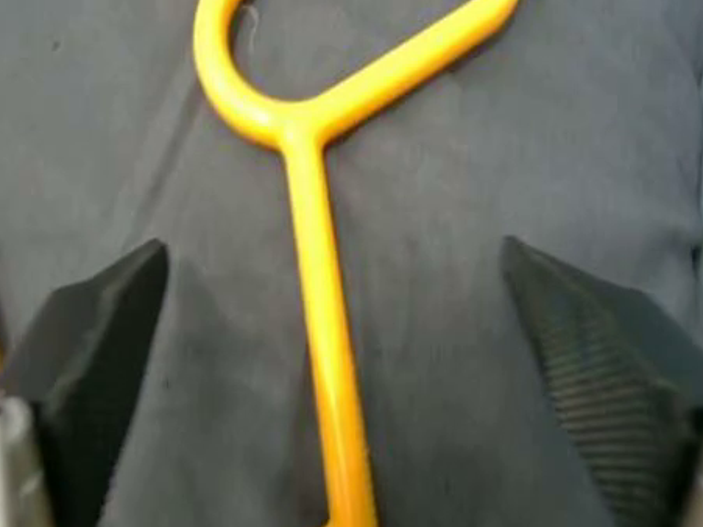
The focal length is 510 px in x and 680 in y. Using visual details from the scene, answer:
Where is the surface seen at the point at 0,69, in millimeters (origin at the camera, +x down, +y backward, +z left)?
(-49, -155, 117)

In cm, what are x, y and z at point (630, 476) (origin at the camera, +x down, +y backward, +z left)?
(2.8, -9.4, -4.9)

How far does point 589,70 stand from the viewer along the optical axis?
18.6 cm

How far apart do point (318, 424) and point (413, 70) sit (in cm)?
8.7

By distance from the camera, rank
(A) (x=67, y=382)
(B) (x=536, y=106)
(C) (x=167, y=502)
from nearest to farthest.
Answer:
(A) (x=67, y=382) → (C) (x=167, y=502) → (B) (x=536, y=106)

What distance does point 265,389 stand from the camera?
5.47 inches

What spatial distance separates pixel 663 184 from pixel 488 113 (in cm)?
5.9

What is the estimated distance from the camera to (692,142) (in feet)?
0.60

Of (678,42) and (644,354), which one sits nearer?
(644,354)

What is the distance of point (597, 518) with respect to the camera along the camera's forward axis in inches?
5.70

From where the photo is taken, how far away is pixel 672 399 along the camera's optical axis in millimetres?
85

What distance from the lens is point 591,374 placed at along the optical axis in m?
0.10

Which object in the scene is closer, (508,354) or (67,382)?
(67,382)

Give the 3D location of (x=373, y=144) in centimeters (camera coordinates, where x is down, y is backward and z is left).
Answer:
(-2.8, -16.2, -0.6)

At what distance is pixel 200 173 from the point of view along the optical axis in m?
0.15

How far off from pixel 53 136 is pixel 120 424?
0.301ft

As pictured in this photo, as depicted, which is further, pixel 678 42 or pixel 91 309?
pixel 678 42

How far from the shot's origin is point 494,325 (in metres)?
0.16

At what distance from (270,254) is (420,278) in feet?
0.15

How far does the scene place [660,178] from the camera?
0.581 ft

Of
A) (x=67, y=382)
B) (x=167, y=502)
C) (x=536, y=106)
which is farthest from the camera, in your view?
(x=536, y=106)

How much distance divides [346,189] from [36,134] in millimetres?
100

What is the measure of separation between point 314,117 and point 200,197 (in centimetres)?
3.9
